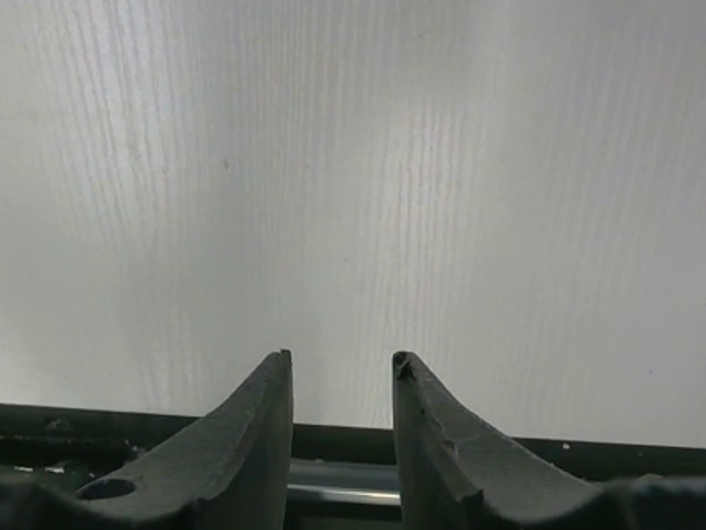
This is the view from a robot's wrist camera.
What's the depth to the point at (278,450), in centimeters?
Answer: Around 11.3 centimeters.
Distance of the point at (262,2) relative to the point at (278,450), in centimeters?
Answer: Roughly 17.6 centimeters.
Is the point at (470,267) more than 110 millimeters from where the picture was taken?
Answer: yes
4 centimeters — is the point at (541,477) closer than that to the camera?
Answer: no
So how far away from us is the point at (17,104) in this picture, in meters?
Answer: Its depth is about 0.259 meters.
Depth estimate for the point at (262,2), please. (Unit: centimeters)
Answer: That's 23.4 centimeters.
